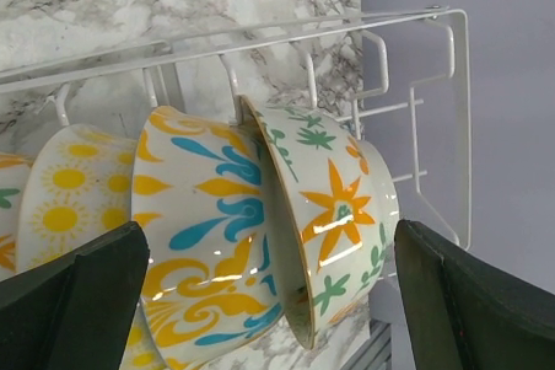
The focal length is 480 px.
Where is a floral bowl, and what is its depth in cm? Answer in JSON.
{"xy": [210, 300], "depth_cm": 17.4}
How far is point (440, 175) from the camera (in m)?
0.63
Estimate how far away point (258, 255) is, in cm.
17.9
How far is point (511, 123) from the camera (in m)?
0.57
